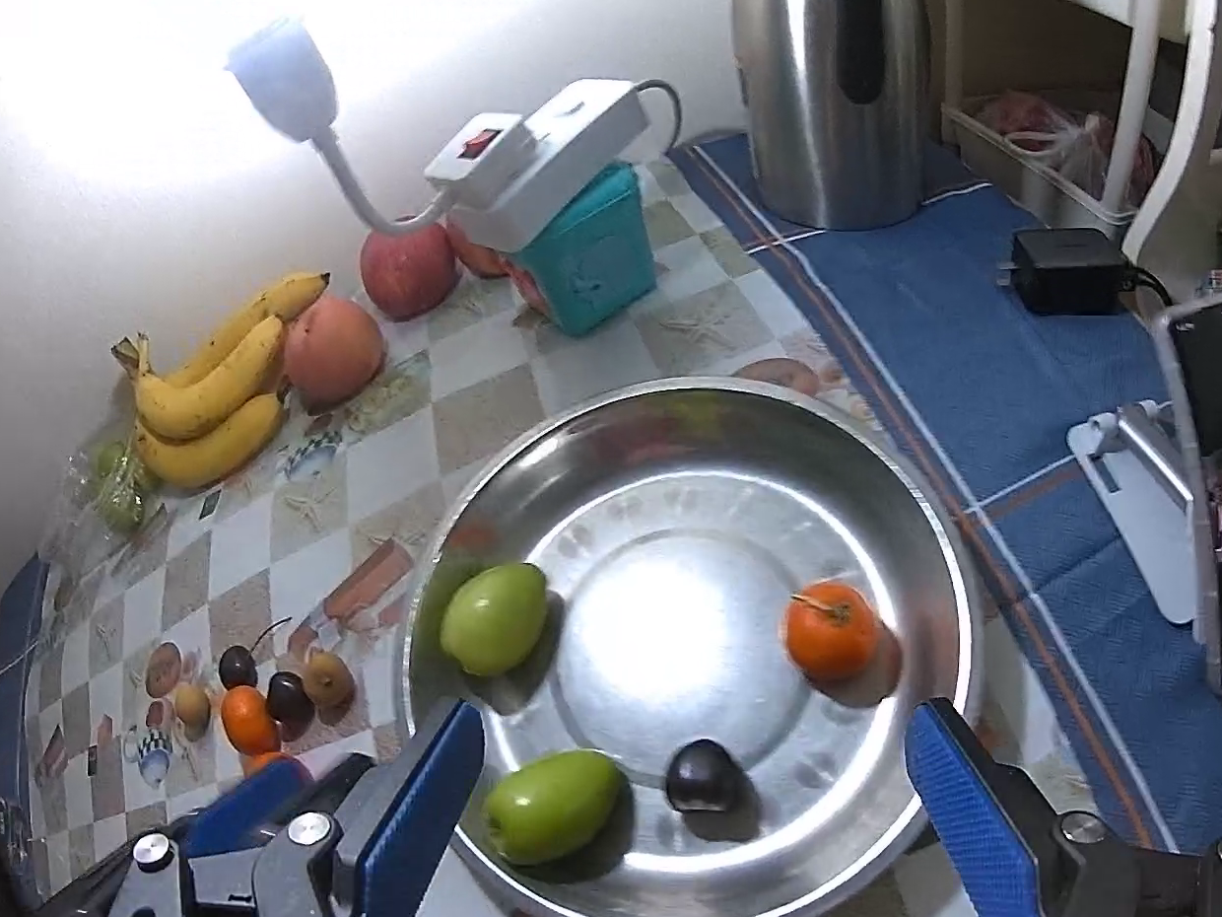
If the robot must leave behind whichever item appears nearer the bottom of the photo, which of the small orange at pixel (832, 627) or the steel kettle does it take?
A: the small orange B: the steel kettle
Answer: B
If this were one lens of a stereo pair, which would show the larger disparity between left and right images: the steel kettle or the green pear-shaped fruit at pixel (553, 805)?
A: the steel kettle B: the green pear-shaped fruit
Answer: B
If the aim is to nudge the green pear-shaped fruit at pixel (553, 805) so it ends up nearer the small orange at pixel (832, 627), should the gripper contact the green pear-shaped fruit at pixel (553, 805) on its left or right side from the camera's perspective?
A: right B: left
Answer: B
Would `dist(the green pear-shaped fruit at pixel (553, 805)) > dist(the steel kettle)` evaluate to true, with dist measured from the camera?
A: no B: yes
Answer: A
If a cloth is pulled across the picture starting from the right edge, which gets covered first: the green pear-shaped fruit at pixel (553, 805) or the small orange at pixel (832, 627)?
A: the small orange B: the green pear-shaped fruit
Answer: A
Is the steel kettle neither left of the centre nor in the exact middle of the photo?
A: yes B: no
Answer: A
